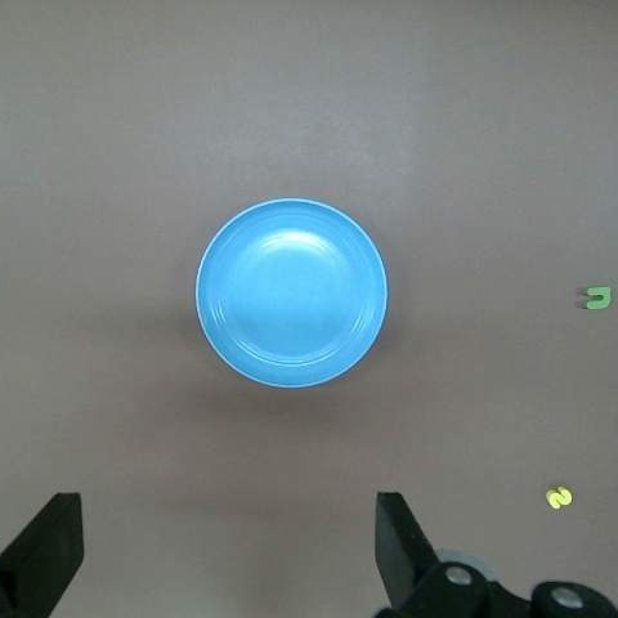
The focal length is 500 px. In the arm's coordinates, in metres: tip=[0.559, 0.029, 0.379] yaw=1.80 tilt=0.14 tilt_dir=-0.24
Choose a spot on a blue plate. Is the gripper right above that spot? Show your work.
Blue plate: pixel (292, 291)
Where the gripper would land: (273, 297)
Error right in the image ≈ 0.020 m
Error up in the image ≈ 0.007 m
Image right, in the arm's axes = (cos(yaw), sin(yaw)) = (cos(1.80), sin(1.80)) = (-0.227, 0.974)
Image up, in the arm's axes = (-sin(yaw), cos(yaw)) = (-0.974, -0.227)
Move = error right × image right + error up × image up = 0.020 × (-0.227, 0.974) + 0.007 × (-0.974, -0.227) = (-0.011, 0.018) m
Target = tip + move = (0.559, 0.029) + (-0.011, 0.018) = (0.548, 0.047) m
Distance to move = √((-0.011)² + 0.018²) = 0.021 m
Lined up (within 0.02 m)? 0.021 ≥ 0.02, so no
